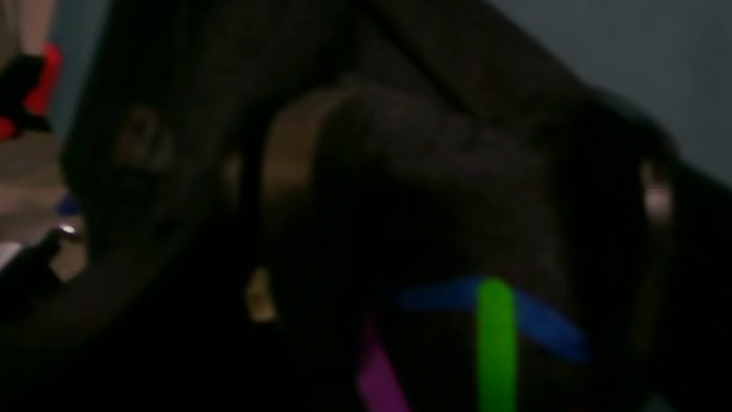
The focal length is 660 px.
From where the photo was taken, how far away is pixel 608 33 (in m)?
0.137

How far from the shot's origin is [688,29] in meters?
0.122

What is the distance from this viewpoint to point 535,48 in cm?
15.2

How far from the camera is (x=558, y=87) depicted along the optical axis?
0.473 ft

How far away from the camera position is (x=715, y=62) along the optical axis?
11.7 cm

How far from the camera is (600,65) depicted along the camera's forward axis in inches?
5.48

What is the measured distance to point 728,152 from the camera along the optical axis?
11.5 centimetres
